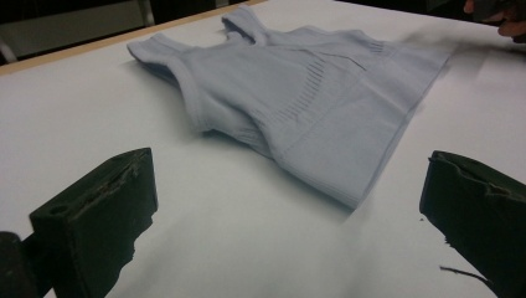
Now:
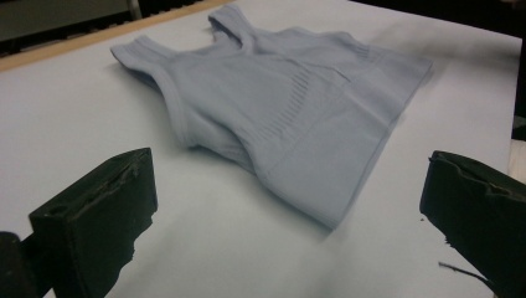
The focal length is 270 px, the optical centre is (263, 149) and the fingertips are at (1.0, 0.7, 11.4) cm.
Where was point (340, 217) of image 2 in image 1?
[361, 197]
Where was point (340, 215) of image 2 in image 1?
[360, 195]
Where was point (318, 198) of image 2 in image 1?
[336, 178]
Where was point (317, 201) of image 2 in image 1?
[336, 181]
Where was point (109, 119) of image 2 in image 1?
[124, 109]
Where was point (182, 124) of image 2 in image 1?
[197, 108]
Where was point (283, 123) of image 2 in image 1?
[298, 108]
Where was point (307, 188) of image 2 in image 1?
[324, 169]
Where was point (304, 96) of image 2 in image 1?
[319, 83]
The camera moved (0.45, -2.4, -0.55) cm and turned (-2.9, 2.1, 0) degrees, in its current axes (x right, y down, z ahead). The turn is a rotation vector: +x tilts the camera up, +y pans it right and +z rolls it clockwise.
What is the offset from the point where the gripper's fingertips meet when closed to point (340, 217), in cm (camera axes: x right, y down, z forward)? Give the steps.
Same point in image 1: (361, 197)
Lens distortion: small
Corrected for the turn = (361, 197) rotated by (2.9, -2.1, 0) degrees = (349, 183)
Shift in y = 183 - 217 = -34 px
Pixels from centre = 183 - 149 = 34 px
Depth = (focal length * move down - pixels from centre * move ahead) / shift = (270 * (-2.4) - 34 * (-0.55)) / (-34) = (-648 - (-18.7)) / (-34) = -629.3 / (-34) = 18.5 cm
Right of the camera = (x - centre x) * depth / focal length = (340 - 263) * 18.5 / 270 = 5.3 cm
Down from the camera = (y - centre y) * depth / focal length = (217 - 149) * 18.5 / 270 = 4.7 cm
From the fingertips = (right, down, depth) - fingertips = (5.3, 4.7, 18.5) - (1.0, 0.7, 11.4) = (4.3, 4.0, 7.1) cm
Between the fingers? no
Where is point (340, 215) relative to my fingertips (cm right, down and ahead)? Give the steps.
Same point in image 1: (360, 195)
Lens distortion: small
Corrected for the turn = (360, 195) rotated by (2.9, -2.1, 0) degrees = (348, 181)
Shift in y = 181 - 215 = -34 px
Pixels from centre = 181 - 149 = 32 px
Depth = (focal length * move down - pixels from centre * move ahead) / shift = (270 * (-2.4) - 32 * (-0.55)) / (-34) = (-648 - (-17.6)) / (-34) = -630.4 / (-34) = 18.5 cm
Right of the camera = (x - centre x) * depth / focal length = (340 - 263) * 18.5 / 270 = 5.3 cm
Down from the camera = (y - centre y) * depth / focal length = (215 - 149) * 18.5 / 270 = 4.5 cm
From the fingertips = (right, down, depth) - fingertips = (5.3, 4.5, 18.5) - (1.0, 0.7, 11.4) = (4.3, 3.8, 7.1) cm
Between the fingers? no
